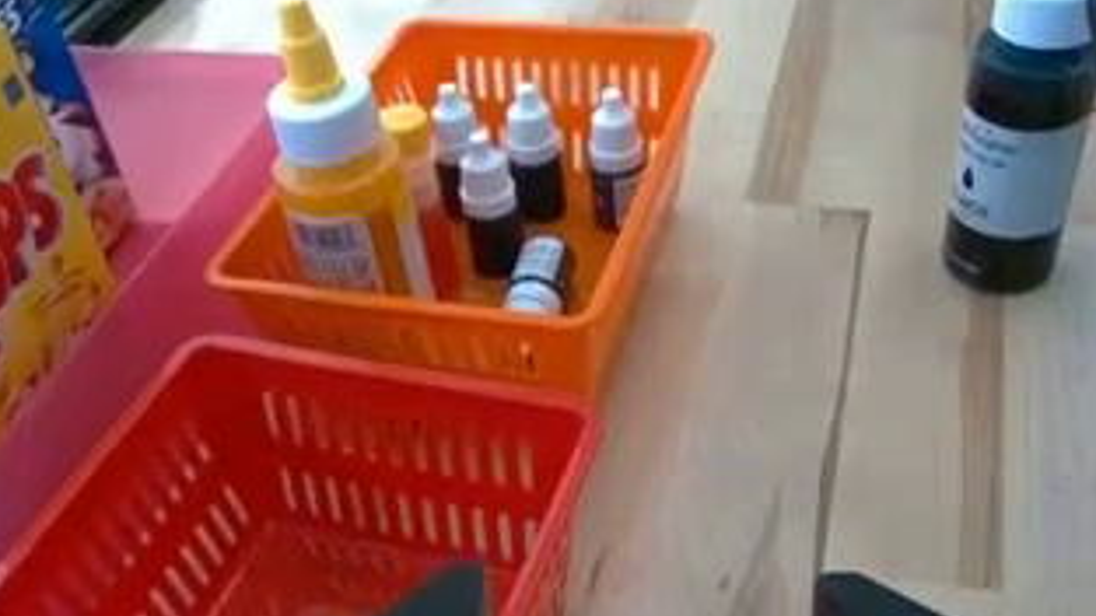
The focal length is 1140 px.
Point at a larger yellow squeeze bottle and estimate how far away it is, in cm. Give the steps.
Pixel: (341, 180)
Edge pixels: (274, 176), (387, 140)
Span in pixels = sqrt((387 - 274)^2 + (176 - 140)^2) = 119 px
Physical span: about 3.1 cm
Depth = focal length * physical span / span in pixels = 1140 * 3.1 / 119 = 29.7 cm
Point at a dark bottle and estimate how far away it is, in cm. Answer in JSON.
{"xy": [1034, 78], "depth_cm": 30.7}
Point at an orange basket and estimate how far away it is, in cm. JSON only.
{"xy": [302, 474], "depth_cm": 30.2}
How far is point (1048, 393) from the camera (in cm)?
32.5
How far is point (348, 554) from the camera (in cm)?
30.7
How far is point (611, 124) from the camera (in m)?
0.371
